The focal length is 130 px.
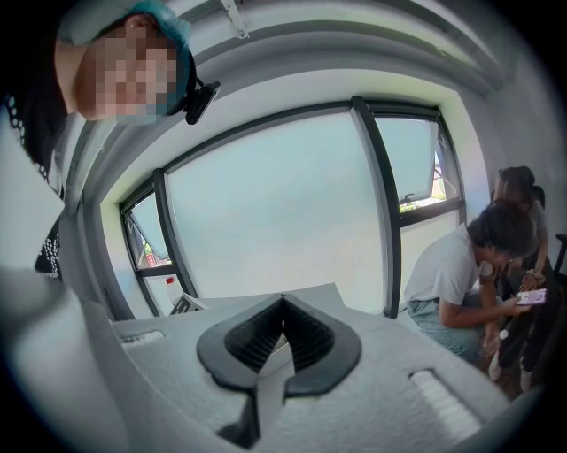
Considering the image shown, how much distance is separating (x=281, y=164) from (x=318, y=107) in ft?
1.58

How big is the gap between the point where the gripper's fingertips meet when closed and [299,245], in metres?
0.82

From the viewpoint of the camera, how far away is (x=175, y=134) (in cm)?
60.4

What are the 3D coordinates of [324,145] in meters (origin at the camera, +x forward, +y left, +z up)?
(0.816, -0.276, 0.555)

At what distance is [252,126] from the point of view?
30.49 inches

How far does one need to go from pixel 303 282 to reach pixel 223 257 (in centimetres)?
64.2

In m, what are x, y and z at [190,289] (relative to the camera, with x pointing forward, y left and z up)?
(0.972, 0.832, -0.561)

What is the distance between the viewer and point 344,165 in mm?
819

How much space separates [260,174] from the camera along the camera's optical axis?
0.88 meters

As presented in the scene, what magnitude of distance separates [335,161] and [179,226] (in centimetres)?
134.9

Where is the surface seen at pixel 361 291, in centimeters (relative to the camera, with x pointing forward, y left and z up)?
(91.3, -61.4, -51.8)

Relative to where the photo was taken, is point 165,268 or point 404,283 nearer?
point 404,283

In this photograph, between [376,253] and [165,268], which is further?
[165,268]

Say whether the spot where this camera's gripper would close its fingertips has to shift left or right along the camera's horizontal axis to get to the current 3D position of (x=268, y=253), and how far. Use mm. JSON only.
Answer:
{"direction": "left", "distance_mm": 104}

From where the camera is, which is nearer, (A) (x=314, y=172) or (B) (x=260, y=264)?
(A) (x=314, y=172)

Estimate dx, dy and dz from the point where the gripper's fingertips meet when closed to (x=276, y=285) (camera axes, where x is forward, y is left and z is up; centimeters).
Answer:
(86.0, 5.0, -39.7)

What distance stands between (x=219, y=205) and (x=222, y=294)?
0.76 m

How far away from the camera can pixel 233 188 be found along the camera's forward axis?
908 millimetres

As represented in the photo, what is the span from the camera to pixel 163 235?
0.92m

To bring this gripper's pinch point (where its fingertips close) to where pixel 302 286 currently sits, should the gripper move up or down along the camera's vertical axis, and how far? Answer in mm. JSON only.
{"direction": "down", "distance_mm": 397}

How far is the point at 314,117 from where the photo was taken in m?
0.79

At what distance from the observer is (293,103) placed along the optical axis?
68.1 centimetres

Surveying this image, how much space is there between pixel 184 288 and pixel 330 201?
139.4cm

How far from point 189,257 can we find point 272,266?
29.88 inches

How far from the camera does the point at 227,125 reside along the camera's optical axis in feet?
2.39
